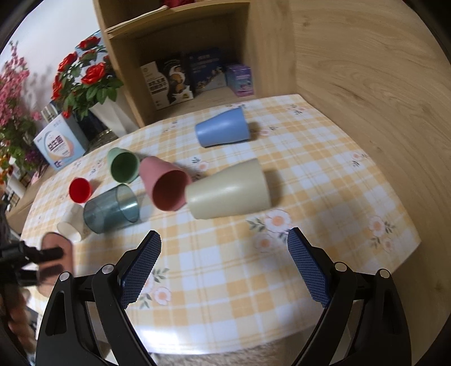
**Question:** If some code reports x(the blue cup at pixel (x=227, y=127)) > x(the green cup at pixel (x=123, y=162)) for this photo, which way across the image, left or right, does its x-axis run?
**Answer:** right

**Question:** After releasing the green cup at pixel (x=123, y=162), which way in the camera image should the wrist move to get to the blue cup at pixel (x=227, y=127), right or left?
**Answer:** right

